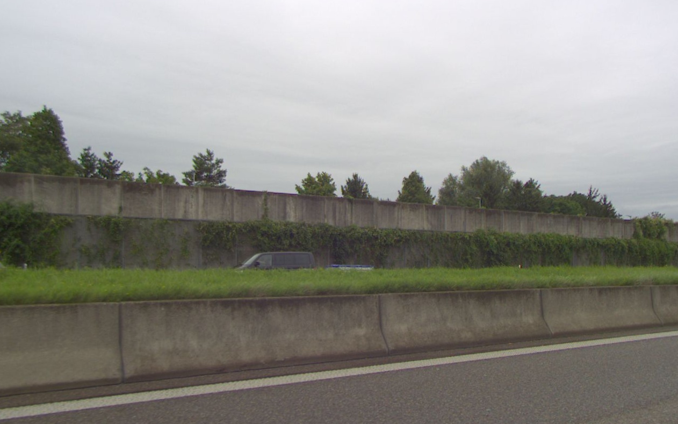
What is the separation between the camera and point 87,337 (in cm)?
545

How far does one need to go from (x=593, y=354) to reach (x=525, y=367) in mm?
1588

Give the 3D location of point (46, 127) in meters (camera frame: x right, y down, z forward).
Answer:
(-19.00, -5.26, 34.15)

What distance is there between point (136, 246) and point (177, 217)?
10.4 ft

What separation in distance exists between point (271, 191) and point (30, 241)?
16.0 metres

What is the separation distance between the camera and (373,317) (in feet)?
24.3

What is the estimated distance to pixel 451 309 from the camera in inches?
325

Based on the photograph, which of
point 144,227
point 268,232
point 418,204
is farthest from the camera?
point 418,204

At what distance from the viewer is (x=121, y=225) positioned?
32.8 m

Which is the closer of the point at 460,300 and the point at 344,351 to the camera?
the point at 344,351

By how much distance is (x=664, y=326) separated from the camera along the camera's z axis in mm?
10275

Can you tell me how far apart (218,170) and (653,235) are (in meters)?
52.0

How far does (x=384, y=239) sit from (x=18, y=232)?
25.9 metres

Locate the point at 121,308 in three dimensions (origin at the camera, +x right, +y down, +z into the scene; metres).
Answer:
(-2.38, 1.01, 5.66)

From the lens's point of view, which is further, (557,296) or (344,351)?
(557,296)

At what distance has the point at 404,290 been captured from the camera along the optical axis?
7.81 metres

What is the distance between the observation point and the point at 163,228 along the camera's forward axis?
34.2m

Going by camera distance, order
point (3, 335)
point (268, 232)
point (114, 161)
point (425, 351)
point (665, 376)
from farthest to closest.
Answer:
point (114, 161)
point (268, 232)
point (425, 351)
point (665, 376)
point (3, 335)

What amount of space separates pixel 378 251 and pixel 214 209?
13861 millimetres

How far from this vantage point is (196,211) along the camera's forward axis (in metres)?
35.8

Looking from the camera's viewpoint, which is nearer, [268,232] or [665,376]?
[665,376]

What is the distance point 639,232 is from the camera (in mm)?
63819

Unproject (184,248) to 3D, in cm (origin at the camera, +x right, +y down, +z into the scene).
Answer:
(-1026, 230, 3462)
